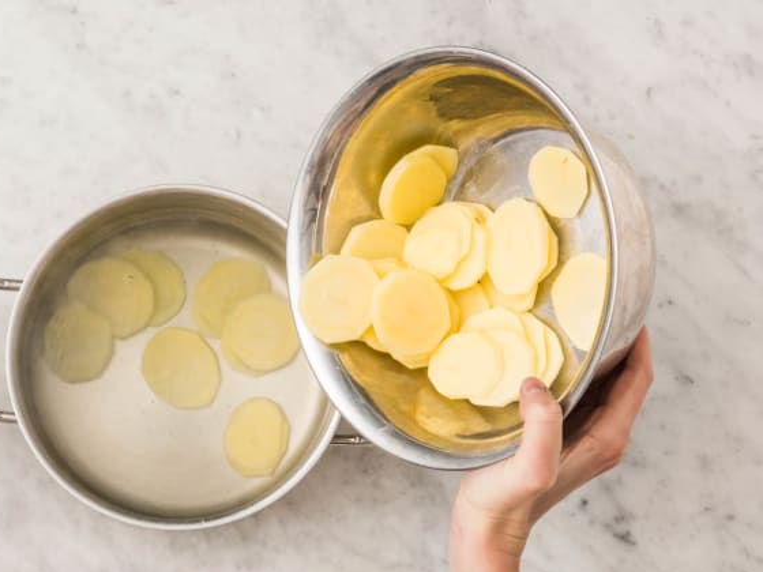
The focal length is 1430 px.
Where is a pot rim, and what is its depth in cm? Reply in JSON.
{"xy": [300, 217], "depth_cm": 80.2}
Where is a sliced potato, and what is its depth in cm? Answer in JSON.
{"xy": [581, 297], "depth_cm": 76.9}
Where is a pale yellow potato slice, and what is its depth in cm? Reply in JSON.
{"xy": [517, 245], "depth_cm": 78.3}
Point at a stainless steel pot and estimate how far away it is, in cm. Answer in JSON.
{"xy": [484, 175], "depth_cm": 83.4}
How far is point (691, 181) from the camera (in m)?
0.93
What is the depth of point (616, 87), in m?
0.94
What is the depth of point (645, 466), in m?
0.93
